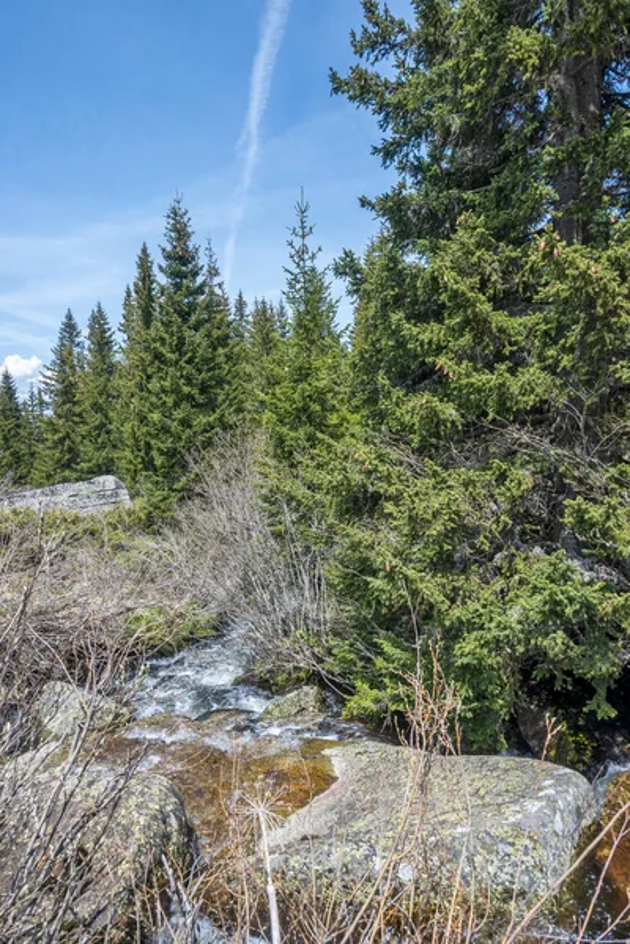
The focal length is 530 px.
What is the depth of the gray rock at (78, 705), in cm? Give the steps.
Endpoints: (41, 691), (127, 721)
True span: about 34.2 cm
Span in pixels = sqrt((127 - 41)^2 + (721 - 691)^2) = 91 px
Depth = focal length * true span / span in pixels = 530 * 34.2 / 91 = 199.2 cm
